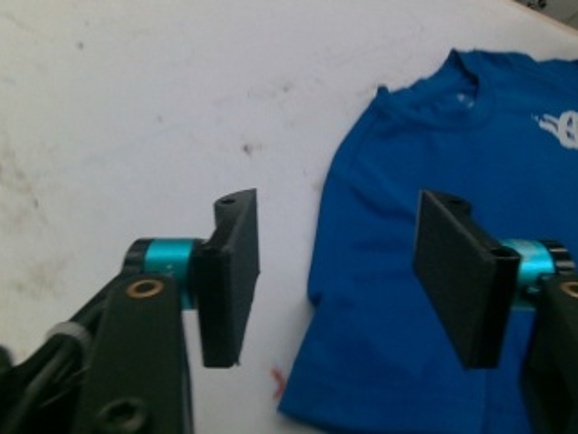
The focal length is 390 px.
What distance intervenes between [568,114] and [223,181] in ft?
1.019

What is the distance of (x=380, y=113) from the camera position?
0.274m

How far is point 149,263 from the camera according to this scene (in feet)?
0.267

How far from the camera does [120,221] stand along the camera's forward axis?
0.192m

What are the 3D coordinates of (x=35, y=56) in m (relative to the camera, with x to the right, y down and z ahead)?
(-0.171, -0.108, 0.268)

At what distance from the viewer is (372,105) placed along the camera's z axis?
0.277 metres

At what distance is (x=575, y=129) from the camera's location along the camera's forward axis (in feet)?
1.048

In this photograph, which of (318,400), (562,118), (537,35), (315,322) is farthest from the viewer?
(537,35)

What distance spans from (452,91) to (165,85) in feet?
0.747

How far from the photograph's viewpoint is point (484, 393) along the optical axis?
162 mm

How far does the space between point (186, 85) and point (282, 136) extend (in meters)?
0.079

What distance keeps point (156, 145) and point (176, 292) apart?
0.589ft

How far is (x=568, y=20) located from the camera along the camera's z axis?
247.7 centimetres

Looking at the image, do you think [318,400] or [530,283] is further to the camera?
[318,400]

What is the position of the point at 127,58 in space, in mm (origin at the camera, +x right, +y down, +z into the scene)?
(-116, -113, 284)

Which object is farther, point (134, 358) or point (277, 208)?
point (277, 208)

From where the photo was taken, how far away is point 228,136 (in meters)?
0.246

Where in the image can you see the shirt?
(506, 181)
